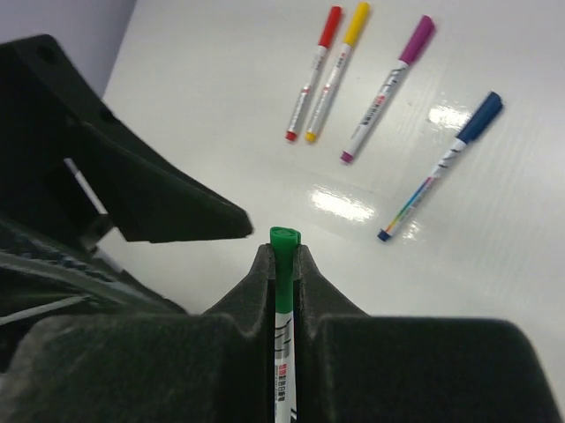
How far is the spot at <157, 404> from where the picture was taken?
3 cm
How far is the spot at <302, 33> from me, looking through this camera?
38 cm
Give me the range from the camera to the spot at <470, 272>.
26 cm
